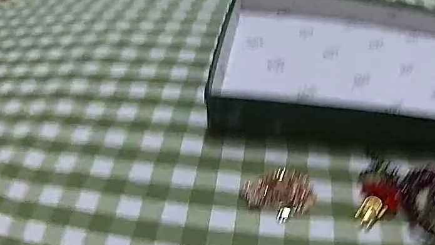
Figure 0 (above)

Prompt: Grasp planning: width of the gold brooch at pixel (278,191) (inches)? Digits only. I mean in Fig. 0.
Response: 1.7

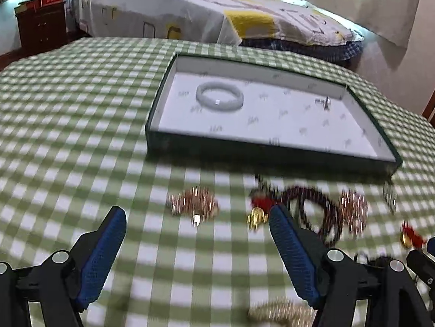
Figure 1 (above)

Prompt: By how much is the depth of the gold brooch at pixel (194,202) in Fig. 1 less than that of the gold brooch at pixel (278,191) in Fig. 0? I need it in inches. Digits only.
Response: 1.4

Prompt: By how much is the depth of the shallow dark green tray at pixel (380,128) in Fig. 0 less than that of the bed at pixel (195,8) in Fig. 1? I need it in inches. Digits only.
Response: 14.9

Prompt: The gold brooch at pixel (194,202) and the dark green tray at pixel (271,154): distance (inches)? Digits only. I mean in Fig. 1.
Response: 3.6

